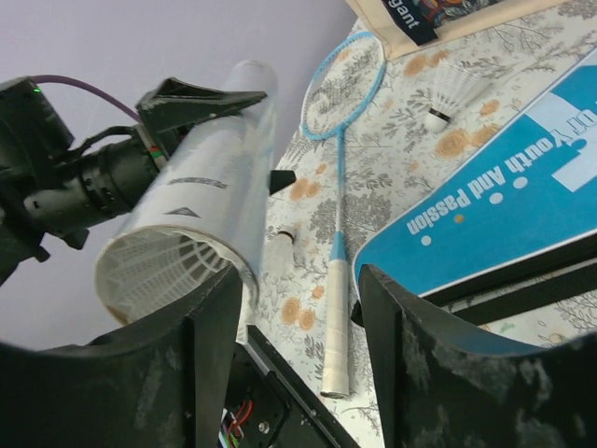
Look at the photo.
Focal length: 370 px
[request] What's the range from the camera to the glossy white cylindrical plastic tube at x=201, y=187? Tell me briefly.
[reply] The depth of the glossy white cylindrical plastic tube at x=201, y=187 is 16.1 centimeters.
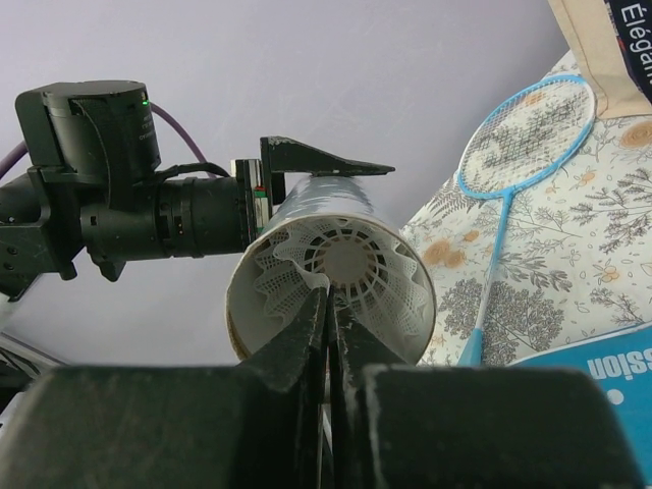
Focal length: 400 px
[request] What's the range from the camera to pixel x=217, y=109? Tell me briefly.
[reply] The depth of pixel x=217, y=109 is 59.1 centimeters.
